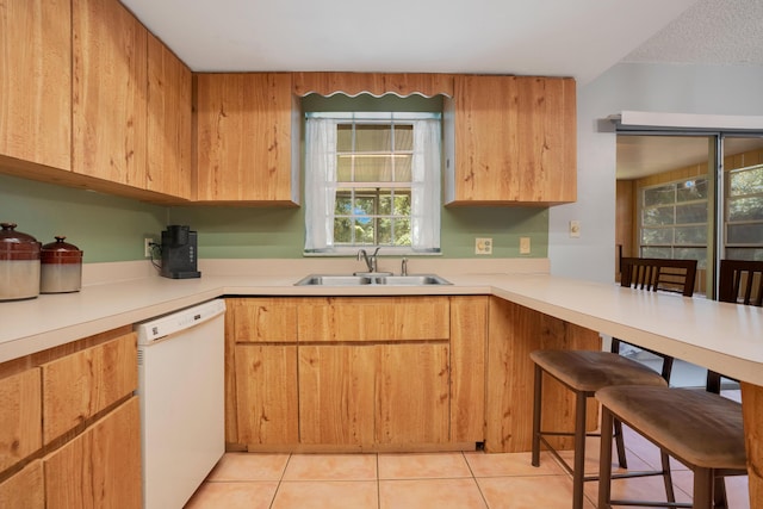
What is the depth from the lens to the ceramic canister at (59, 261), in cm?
140.6
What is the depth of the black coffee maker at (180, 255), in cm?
209.8
